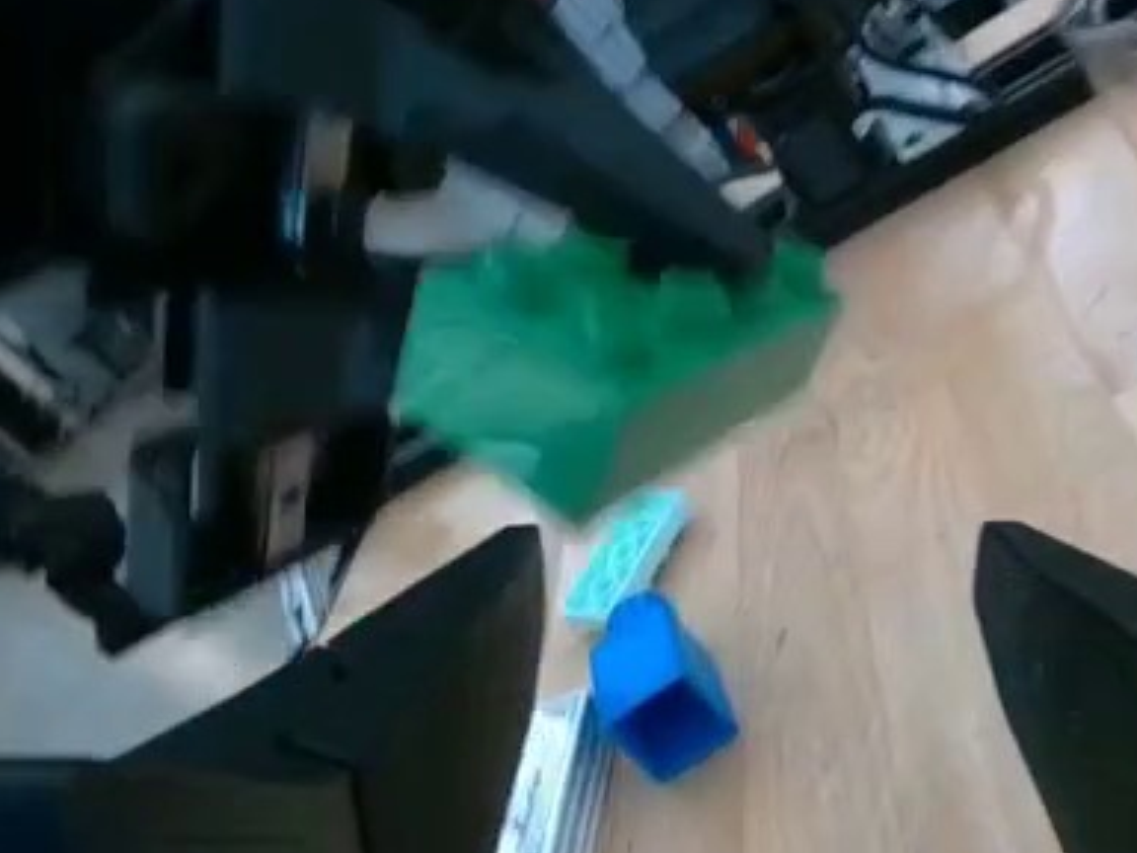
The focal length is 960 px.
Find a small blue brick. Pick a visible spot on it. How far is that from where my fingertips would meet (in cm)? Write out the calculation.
Where the fingertips would meet: at (758, 557), depth ≈ 10.9 cm
Small blue brick: at (664, 703), depth ≈ 29.3 cm
Forward = object depth - fingertip depth = 29.3 - 10.9 = 18.4 cm
Right of the fingertips ≈ -1.1 cm
Down from the fingertips ≈ 7.6 cm
Distance = sqrt(forward^2 + right^2 + down^2) = sqrt(18.4^2 + (-1.1)^2 + 7.6^2) = 19.9 cm
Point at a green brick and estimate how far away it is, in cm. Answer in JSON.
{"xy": [584, 371], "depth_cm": 11.1}
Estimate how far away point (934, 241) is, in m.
0.444
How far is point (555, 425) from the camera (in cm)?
11.2
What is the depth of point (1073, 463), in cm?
29.3
